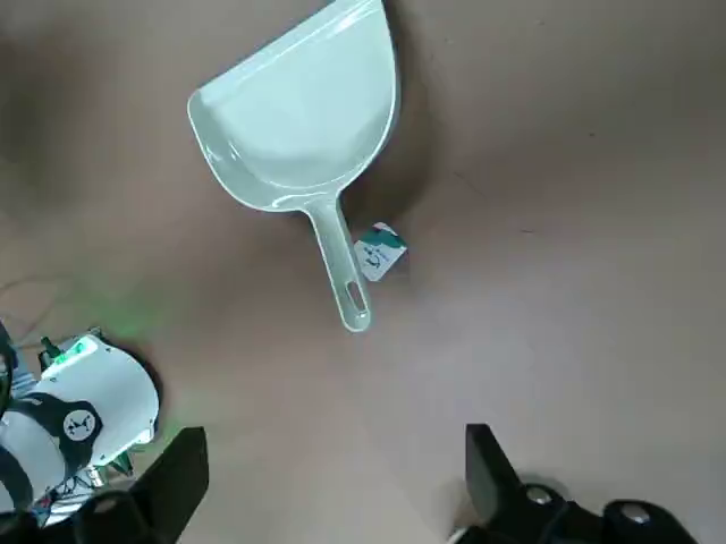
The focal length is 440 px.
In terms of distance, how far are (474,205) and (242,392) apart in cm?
39.6

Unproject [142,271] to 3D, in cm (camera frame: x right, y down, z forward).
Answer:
(-29.9, -0.4, 58.9)

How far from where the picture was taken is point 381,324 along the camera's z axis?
0.502 meters

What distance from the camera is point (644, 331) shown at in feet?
1.366

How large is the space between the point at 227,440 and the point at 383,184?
441 mm

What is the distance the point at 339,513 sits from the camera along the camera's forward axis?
612 millimetres

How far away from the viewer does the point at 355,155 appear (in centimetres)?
44.1

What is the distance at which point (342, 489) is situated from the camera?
59.7 centimetres

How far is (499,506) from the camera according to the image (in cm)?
10.1

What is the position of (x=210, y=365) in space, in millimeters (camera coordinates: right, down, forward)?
(-212, 126, 602)

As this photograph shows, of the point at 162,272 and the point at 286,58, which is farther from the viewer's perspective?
the point at 162,272

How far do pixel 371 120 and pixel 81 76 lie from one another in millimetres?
372

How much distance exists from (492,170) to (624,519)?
0.366 meters

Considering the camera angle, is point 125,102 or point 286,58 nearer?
point 286,58

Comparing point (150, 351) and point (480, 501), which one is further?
point (150, 351)

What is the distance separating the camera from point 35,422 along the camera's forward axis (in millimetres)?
513

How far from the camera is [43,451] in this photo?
0.501 m

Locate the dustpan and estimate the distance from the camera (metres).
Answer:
(297, 119), 0.456 metres
